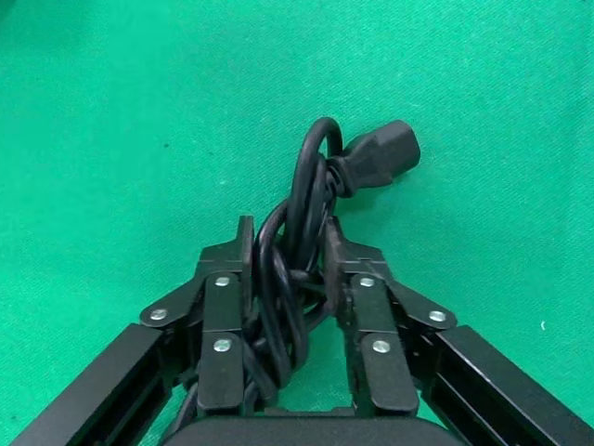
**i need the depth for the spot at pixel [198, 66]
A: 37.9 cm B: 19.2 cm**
B

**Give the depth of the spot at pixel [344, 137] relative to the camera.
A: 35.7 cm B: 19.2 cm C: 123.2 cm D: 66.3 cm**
B

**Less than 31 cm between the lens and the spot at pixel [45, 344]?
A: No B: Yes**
B

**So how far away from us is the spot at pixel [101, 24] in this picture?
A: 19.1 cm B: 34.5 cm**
A

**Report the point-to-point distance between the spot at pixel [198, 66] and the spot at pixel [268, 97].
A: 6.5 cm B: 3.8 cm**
B

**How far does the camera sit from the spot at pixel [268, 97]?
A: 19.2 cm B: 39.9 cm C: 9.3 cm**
A

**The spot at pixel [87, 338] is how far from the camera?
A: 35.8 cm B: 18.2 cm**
B

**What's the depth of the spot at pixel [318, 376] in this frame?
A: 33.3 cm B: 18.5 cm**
B

